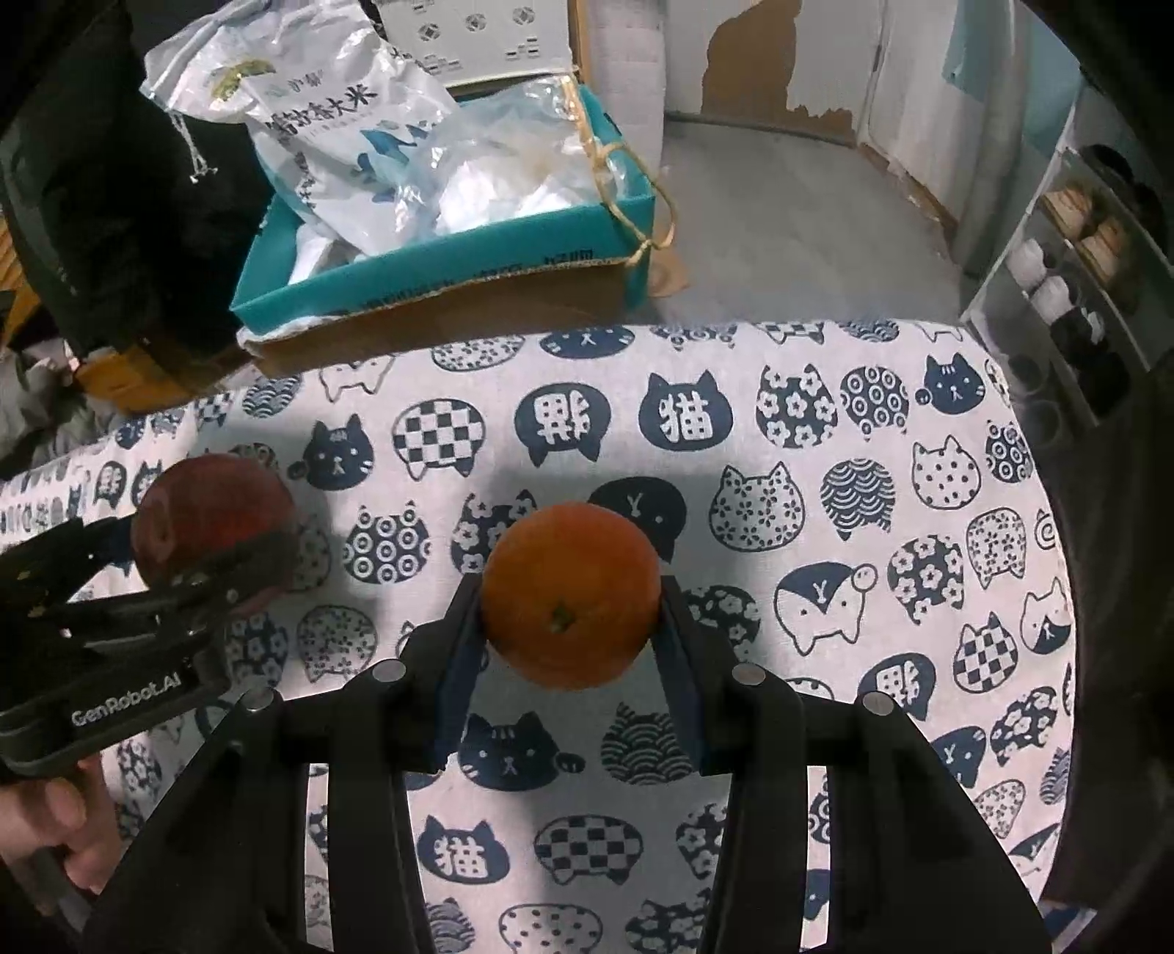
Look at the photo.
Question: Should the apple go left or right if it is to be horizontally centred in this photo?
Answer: right

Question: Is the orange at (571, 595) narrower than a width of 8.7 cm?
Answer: yes

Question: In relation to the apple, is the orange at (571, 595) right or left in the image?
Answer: right

